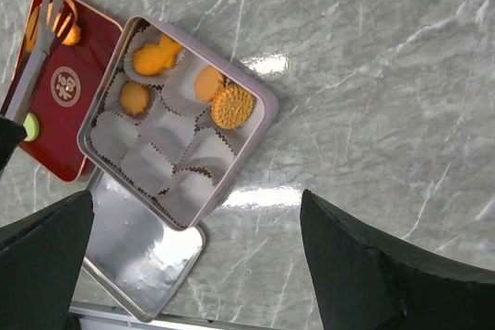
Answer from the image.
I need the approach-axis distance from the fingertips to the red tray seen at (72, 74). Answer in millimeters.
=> ~324 mm
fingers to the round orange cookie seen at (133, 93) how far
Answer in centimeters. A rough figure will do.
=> ~32 cm
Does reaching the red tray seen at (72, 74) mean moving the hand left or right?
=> left
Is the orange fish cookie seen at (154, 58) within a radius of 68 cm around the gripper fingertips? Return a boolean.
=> true
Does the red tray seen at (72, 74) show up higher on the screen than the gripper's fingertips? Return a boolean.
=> true
